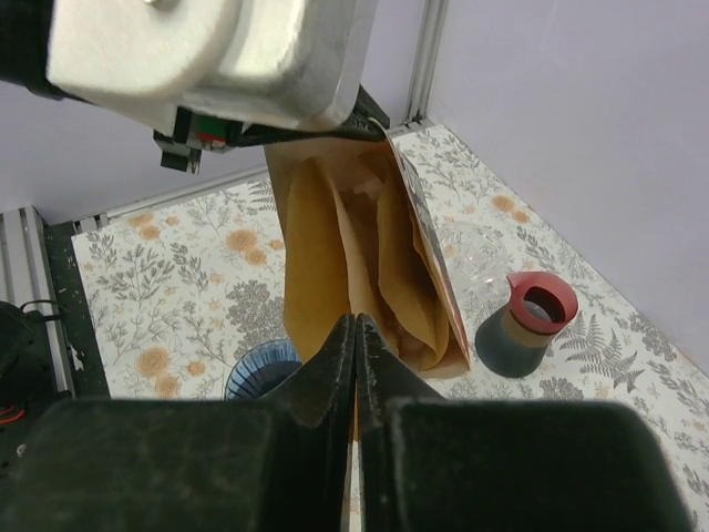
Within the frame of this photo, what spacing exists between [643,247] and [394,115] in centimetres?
54.6

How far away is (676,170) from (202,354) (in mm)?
639

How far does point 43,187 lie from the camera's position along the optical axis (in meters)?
0.667

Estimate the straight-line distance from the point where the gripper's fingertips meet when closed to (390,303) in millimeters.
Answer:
71

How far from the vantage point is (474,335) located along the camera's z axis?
603 millimetres

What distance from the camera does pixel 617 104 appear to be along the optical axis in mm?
564

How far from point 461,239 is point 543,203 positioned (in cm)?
16.6

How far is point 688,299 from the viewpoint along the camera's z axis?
0.579m

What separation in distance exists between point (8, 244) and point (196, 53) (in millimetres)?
756

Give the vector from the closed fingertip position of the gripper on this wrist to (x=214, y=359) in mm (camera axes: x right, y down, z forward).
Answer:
(-183, 94, 403)

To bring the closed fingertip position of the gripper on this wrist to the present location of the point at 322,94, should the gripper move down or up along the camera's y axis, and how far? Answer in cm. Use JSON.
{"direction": "up", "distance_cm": 4.7}

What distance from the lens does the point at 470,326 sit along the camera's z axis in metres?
0.611

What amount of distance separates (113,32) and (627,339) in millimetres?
709

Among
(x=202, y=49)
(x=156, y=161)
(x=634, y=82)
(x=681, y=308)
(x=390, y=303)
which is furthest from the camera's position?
(x=156, y=161)

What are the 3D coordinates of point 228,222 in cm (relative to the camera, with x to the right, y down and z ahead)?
(-20.7, -7.7, 69.2)

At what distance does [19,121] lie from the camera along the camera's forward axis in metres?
0.583

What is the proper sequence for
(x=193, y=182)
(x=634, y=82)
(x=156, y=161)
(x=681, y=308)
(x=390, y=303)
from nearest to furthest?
(x=390, y=303) < (x=634, y=82) < (x=681, y=308) < (x=156, y=161) < (x=193, y=182)

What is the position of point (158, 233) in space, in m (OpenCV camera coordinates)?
(-0.309, -0.058, 0.669)

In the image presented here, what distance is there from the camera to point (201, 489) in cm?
2.9

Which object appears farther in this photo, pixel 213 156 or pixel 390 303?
pixel 213 156

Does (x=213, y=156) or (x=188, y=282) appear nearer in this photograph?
(x=188, y=282)

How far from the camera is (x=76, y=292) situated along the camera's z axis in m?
0.601

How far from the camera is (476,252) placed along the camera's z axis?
27.33 inches

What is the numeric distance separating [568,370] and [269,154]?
1.723 ft

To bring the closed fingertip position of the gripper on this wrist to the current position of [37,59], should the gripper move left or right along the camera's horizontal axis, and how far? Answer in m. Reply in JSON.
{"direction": "left", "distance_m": 0.092}

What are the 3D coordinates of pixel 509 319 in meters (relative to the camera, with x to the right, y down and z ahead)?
(0.177, 0.058, 0.512)
